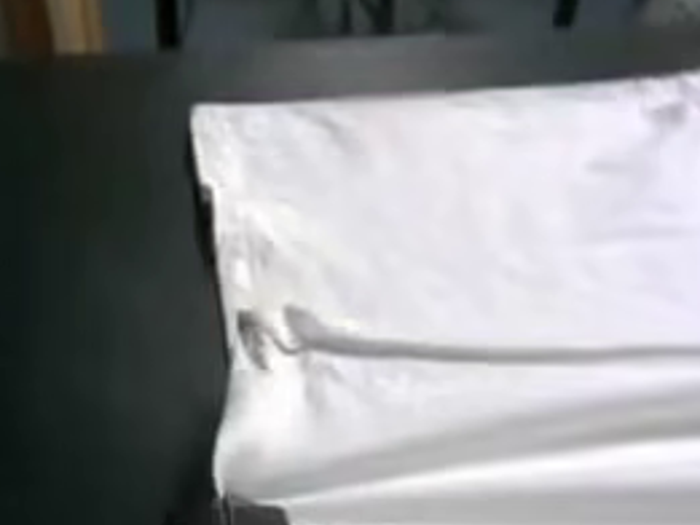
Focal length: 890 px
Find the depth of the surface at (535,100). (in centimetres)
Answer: 52.8 centimetres
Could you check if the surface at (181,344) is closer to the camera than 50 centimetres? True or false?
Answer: True
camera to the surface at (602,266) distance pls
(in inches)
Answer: 15.3 inches
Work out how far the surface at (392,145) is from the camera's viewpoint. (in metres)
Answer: 0.474 metres
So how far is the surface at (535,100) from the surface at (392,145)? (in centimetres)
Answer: 10.2 centimetres
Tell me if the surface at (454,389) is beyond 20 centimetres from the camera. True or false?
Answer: True
